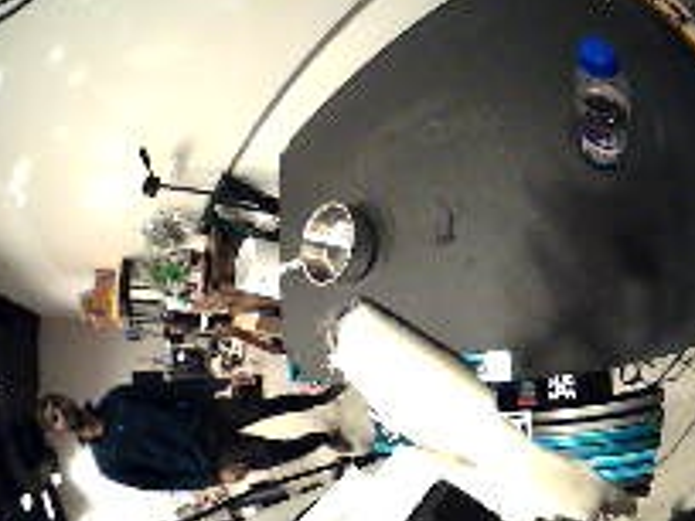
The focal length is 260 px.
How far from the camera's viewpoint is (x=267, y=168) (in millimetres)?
1226

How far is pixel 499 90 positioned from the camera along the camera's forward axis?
40.8 centimetres

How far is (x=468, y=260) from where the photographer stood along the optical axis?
0.418 m

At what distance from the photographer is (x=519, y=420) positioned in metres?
0.360

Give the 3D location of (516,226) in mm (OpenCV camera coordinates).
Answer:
(259, -56, 365)

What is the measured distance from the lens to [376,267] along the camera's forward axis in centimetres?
56.9

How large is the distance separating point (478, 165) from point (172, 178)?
4.365 feet

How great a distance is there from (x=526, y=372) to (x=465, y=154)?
0.381 metres

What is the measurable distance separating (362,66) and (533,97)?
1.961 ft

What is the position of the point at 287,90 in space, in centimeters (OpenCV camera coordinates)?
(-20.6, -61.2, 84.0)

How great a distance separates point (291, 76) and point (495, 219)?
813mm

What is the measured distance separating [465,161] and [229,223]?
132.4 centimetres

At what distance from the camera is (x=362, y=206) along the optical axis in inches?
25.07

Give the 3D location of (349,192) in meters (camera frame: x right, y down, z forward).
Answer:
(0.005, -0.180, 0.687)

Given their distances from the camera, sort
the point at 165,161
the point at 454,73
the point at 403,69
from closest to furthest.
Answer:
the point at 454,73
the point at 403,69
the point at 165,161

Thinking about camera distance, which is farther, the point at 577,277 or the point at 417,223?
the point at 417,223

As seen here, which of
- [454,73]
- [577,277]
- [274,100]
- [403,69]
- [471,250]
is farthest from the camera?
[274,100]

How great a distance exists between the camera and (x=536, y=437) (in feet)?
1.105

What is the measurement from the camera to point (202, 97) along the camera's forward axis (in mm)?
787

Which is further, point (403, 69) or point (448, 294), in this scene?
point (403, 69)

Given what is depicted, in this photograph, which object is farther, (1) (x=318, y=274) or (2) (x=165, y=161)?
(2) (x=165, y=161)

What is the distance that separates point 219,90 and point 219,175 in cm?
48.5

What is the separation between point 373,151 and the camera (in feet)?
2.110
